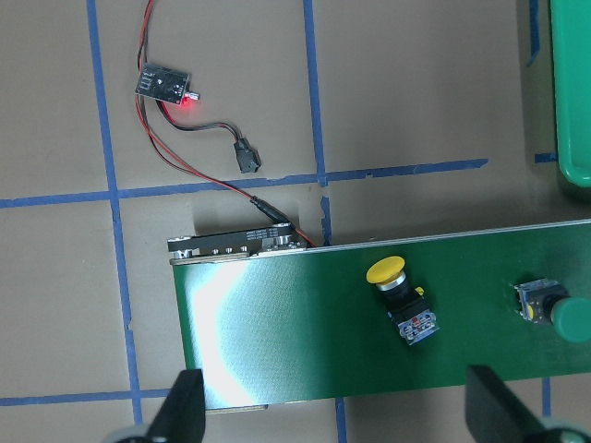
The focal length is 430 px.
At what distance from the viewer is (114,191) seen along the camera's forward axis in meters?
0.490

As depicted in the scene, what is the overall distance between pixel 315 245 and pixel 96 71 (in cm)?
31.5

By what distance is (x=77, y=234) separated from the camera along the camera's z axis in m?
0.496

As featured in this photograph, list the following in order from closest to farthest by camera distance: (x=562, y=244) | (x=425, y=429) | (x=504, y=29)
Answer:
1. (x=562, y=244)
2. (x=504, y=29)
3. (x=425, y=429)

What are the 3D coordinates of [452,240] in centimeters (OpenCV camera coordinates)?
(15.0, 1.7, 41.4)

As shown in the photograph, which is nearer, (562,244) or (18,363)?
(562,244)

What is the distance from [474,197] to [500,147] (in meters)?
0.061

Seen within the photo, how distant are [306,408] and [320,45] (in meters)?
0.416

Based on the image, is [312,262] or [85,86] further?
[85,86]

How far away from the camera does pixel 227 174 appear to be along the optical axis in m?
0.485

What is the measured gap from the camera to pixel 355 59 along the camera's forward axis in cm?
47.2

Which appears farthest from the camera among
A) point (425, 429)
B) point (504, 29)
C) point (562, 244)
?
point (425, 429)

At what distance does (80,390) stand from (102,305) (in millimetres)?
110

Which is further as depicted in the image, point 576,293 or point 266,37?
point 266,37

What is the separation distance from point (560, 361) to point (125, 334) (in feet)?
1.541

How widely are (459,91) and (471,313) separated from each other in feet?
0.785

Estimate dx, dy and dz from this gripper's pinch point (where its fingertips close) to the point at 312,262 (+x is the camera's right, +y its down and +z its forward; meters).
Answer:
(0.002, -0.019, 0.259)

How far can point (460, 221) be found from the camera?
0.483 meters

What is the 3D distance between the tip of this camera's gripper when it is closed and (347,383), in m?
0.286

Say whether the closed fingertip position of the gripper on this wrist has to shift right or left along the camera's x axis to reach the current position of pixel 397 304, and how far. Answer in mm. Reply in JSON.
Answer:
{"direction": "right", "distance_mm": 84}

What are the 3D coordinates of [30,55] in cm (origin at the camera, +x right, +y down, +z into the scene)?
(-30.2, -18.9, 48.0)

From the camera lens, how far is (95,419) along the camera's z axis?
51.4 centimetres

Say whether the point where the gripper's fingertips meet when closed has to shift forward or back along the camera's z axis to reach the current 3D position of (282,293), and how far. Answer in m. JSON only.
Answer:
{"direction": "forward", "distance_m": 0.262}

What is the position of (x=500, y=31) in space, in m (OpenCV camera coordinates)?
(0.220, -0.209, 0.465)

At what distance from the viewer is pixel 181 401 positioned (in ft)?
0.405

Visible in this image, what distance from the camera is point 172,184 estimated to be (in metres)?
0.488

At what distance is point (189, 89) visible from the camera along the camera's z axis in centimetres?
47.8
